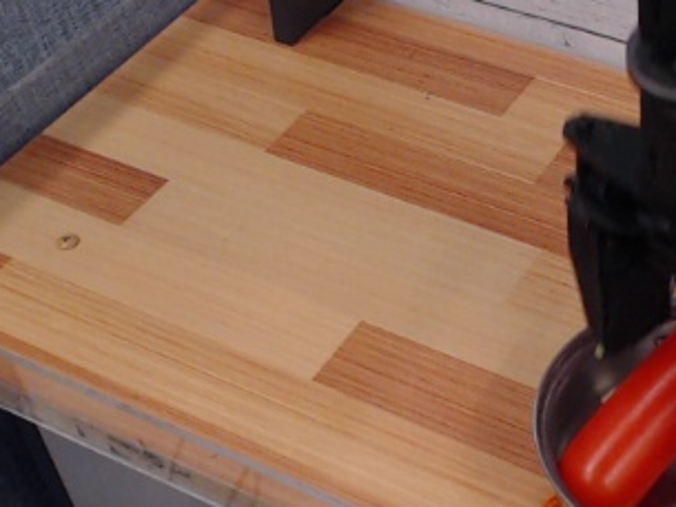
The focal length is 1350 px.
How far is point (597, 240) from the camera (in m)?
0.366
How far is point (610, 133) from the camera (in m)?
0.366
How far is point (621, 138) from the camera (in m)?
0.364
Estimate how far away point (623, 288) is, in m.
0.382
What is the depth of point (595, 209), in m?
0.365
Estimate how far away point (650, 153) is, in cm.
33.2
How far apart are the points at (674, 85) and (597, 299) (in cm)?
9.7
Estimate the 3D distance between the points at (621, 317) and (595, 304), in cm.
0.9
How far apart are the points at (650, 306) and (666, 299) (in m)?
0.006
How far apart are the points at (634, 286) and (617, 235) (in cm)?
2.3
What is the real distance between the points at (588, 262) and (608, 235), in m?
0.013
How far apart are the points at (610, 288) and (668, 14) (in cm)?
10.0
